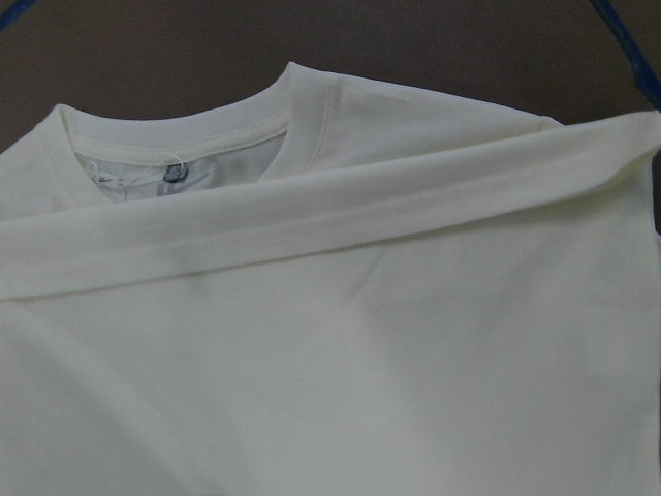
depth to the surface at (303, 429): 10.9 inches
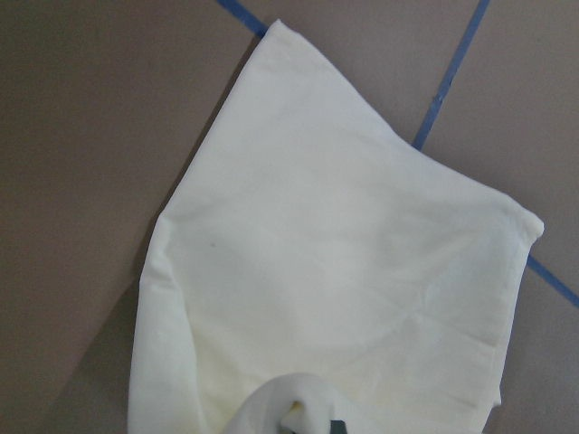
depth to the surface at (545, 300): 16.4 inches
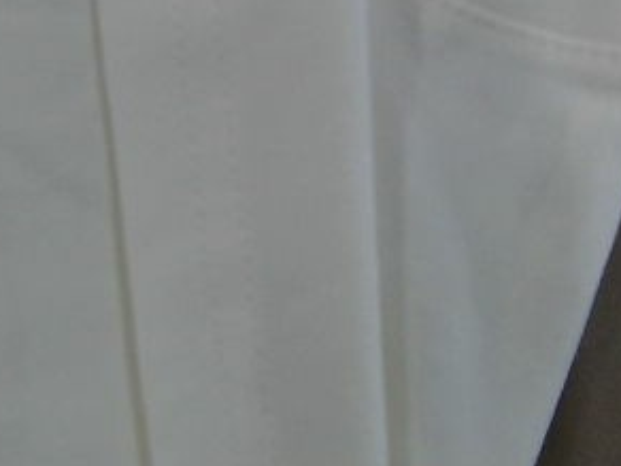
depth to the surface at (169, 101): 6.1 inches
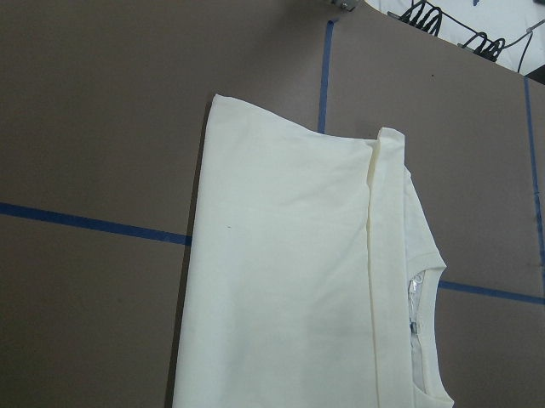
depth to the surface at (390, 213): 20.0 inches
